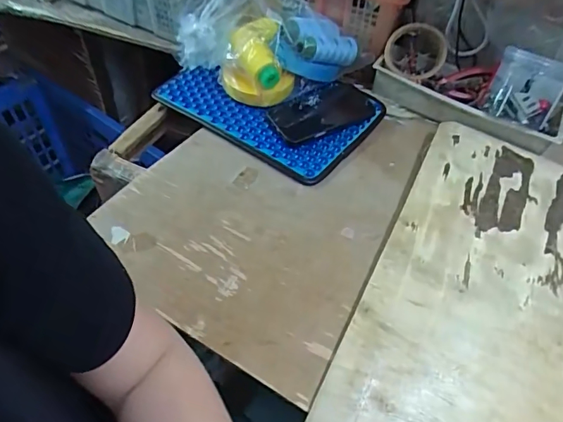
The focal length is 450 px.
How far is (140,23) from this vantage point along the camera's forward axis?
34.49 inches

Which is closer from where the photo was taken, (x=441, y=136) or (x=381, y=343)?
(x=381, y=343)

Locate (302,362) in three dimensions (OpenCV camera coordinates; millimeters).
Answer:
(22, 161, 474)

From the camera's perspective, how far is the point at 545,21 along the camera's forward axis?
0.66 m

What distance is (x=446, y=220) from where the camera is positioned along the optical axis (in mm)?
591

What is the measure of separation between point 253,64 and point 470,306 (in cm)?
46.2

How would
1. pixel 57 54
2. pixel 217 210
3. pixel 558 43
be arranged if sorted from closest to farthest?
1. pixel 217 210
2. pixel 558 43
3. pixel 57 54

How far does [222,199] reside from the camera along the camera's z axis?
0.61 meters

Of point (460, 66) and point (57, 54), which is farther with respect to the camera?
point (57, 54)

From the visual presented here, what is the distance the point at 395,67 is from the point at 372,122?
0.10m

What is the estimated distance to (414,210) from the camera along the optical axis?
0.59 m

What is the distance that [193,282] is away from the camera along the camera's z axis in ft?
1.72

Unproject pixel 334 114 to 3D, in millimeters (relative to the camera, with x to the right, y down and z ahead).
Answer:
(102, -185, 856)

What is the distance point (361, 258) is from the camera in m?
0.56

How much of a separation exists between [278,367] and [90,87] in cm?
94.0

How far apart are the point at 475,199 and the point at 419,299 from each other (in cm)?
18.5

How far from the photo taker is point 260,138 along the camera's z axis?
676 mm

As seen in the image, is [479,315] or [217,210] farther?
[217,210]

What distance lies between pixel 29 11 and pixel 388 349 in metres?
0.97

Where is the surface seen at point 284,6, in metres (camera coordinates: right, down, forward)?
(0.004, -0.315, 0.686)

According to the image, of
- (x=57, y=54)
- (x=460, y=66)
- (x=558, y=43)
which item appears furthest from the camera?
(x=57, y=54)

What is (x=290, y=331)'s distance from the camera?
0.49 m

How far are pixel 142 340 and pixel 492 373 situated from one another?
1.197 ft
